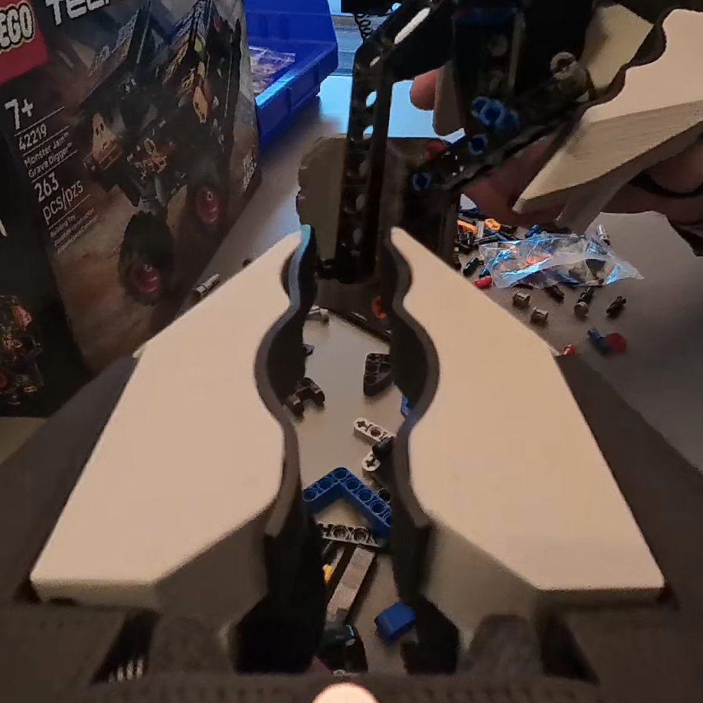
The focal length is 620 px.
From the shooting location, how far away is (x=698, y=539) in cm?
7.0

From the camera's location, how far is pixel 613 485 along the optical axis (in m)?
0.075

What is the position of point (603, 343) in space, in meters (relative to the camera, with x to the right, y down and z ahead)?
(0.133, -0.007, 0.327)

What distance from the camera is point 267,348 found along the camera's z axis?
0.097 meters

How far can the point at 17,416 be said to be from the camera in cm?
29.8

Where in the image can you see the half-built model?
[482,57]

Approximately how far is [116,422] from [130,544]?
0.066ft

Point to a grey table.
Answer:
(674, 423)

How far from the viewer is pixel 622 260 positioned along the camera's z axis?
0.368 meters

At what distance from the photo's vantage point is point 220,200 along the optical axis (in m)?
0.399

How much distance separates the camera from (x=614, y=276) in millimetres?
364

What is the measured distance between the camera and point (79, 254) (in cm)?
25.5

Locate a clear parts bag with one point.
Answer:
(547, 256)

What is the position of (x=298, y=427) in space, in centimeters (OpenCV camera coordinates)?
(-2.5, 3.3, 29.2)
